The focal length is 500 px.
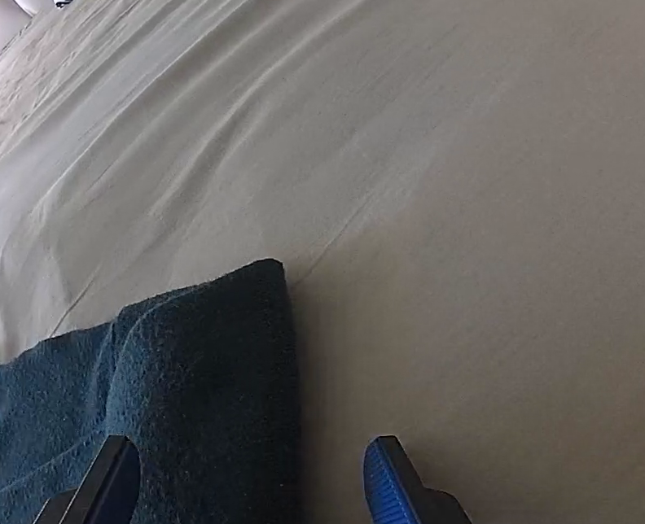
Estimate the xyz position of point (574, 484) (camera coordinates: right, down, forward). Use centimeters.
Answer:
(6.9, 5.6, 11.3)

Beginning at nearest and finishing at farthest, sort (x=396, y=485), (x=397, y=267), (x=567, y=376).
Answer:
(x=396, y=485) → (x=567, y=376) → (x=397, y=267)

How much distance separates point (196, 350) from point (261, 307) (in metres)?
0.029

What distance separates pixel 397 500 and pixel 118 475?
0.199 ft

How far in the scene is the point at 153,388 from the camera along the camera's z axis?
0.481ft

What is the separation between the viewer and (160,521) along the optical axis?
4.79 inches

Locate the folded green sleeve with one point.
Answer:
(214, 446)

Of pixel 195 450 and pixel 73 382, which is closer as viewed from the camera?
pixel 195 450

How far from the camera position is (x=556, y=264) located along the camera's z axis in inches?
5.83

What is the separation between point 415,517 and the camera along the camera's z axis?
0.083 meters

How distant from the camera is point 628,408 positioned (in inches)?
4.56

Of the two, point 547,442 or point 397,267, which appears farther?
point 397,267

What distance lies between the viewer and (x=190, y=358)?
153 millimetres

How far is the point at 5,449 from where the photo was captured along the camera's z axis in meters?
0.217

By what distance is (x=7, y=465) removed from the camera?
0.685 ft

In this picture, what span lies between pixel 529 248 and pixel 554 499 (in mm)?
78

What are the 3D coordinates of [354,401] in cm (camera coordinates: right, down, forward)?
(1.1, 4.5, 15.9)

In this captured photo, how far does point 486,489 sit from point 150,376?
0.351 ft
